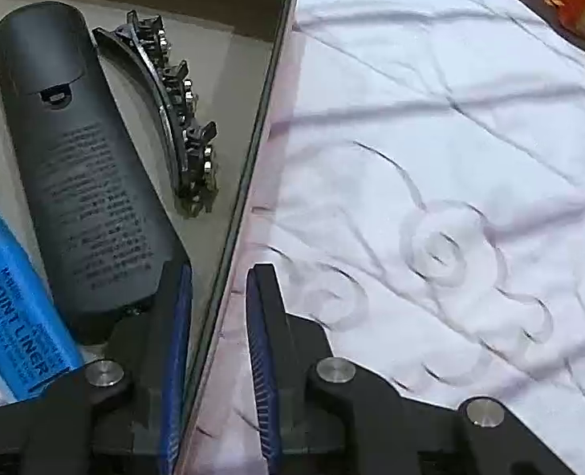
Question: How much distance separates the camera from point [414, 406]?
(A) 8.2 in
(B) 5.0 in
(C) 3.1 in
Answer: C

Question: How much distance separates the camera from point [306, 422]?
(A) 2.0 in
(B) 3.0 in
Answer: B

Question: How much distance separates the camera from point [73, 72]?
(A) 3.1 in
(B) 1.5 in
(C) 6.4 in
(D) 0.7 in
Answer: C

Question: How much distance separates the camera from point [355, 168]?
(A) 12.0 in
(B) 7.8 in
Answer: B

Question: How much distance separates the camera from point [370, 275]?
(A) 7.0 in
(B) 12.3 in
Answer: A

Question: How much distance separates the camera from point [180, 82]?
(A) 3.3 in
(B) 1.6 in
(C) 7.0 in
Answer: C

